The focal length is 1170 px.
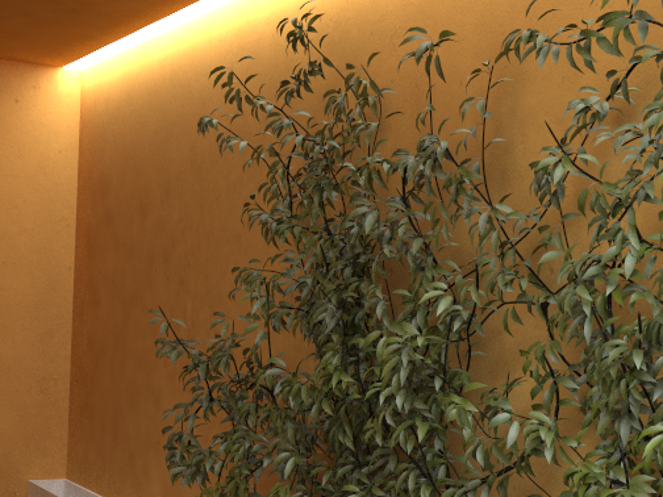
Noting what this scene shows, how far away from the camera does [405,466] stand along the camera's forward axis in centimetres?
351

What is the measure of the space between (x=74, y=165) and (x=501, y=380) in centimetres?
432

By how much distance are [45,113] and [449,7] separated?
3.83m

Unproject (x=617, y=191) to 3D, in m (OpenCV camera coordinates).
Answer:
(0.72, -0.14, 3.01)

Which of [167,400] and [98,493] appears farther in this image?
[98,493]

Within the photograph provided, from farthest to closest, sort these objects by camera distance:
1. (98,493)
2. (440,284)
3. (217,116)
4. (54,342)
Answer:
(54,342)
(98,493)
(217,116)
(440,284)

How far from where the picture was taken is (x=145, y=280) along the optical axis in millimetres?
6319

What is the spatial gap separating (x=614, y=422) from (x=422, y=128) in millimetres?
1508

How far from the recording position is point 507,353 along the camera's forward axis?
373 cm

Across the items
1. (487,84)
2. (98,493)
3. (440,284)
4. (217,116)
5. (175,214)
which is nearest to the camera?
(440,284)

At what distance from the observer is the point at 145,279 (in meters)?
6.32

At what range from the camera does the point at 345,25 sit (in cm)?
469

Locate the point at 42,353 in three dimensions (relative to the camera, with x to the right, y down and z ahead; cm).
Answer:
(-182, 65, 722)

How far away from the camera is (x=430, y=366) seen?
3511mm

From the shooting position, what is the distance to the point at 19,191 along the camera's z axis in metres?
7.17

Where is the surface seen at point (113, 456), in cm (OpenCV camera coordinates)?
(-125, 120, 658)

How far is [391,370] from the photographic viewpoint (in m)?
3.58

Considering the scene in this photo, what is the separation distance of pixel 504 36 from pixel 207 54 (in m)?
2.28

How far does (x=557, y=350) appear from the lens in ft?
10.8

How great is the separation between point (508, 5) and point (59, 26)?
3.14 metres

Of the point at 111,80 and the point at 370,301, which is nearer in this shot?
the point at 370,301

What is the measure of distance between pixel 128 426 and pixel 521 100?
3.49 metres

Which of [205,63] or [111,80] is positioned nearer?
[205,63]
